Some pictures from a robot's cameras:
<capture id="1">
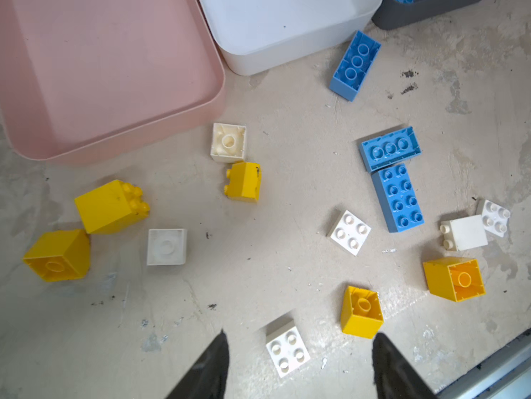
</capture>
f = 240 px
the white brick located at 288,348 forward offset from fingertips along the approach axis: 0.08 metres
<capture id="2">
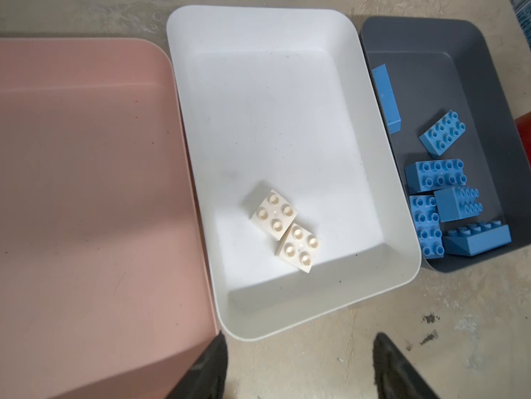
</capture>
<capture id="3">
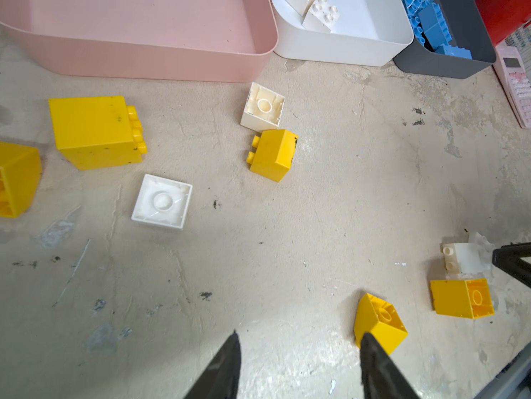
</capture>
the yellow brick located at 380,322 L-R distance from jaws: Right: 0.07 metres
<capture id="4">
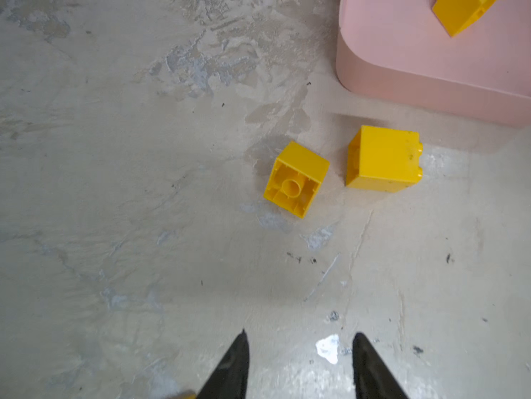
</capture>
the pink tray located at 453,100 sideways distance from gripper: Right: 0.11 metres
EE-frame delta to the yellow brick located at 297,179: Left: 0.00 metres, up: 0.03 metres, forward: 0.08 metres
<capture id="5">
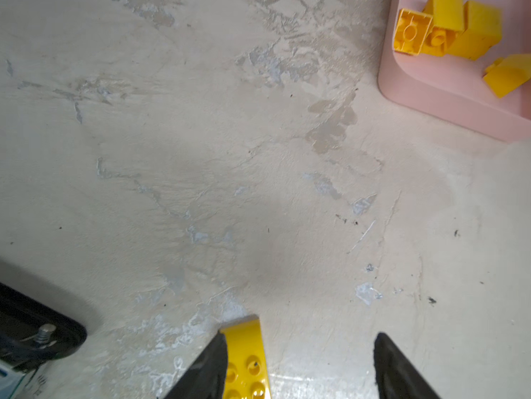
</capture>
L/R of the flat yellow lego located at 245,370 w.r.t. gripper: Left
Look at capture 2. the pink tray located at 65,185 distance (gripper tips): 0.23 metres
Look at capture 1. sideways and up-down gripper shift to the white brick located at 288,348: Left: 0.01 metres, down: 0.12 metres
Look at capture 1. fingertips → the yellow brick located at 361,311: 0.15 metres
